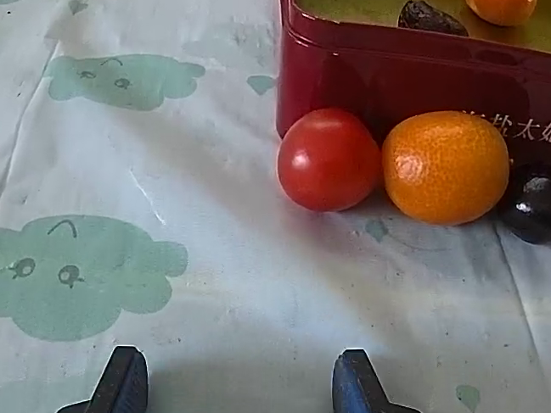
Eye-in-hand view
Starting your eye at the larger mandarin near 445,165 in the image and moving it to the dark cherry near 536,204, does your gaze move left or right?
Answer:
right
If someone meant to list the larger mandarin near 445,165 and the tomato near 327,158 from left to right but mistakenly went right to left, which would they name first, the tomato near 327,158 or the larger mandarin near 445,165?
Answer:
the larger mandarin
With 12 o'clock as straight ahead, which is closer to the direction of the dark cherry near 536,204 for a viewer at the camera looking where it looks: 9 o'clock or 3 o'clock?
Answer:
3 o'clock
